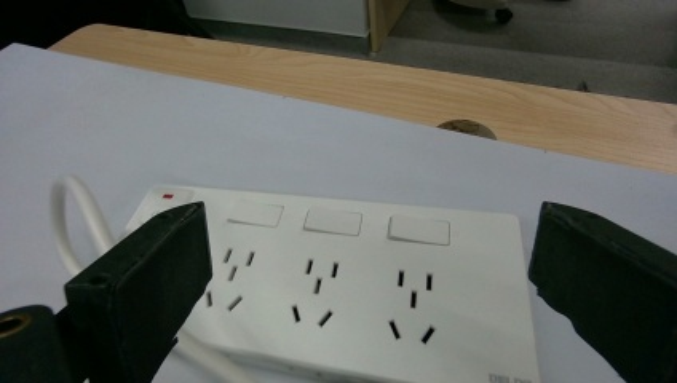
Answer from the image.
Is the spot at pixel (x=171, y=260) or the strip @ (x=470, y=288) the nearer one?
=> spot at pixel (x=171, y=260)
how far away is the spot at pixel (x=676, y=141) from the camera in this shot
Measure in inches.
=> 9.5
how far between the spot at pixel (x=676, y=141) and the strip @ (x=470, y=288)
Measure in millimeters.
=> 214
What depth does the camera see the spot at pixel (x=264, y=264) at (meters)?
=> 0.171
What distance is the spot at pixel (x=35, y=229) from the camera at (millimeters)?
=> 239
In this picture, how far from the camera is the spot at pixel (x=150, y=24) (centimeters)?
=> 126.2
